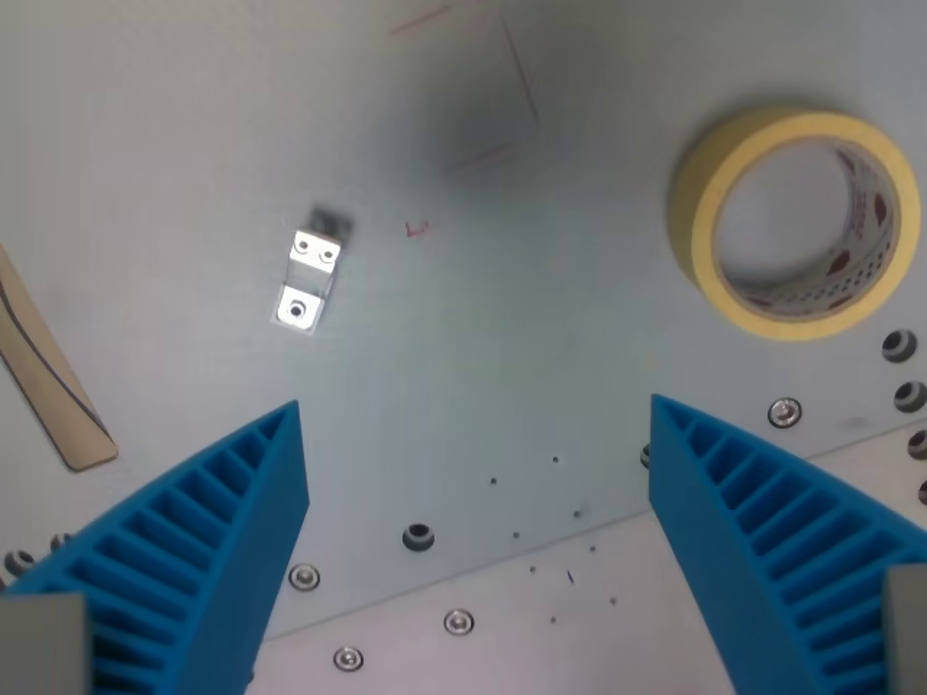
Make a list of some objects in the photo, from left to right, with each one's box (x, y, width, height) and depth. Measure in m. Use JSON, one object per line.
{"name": "brown wooden piece", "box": [0, 246, 117, 226], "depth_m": 0.447}
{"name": "small metal bracket", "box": [272, 230, 70, 103], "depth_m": 0.402}
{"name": "yellow masking tape roll", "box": [669, 107, 252, 233], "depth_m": 0.395}

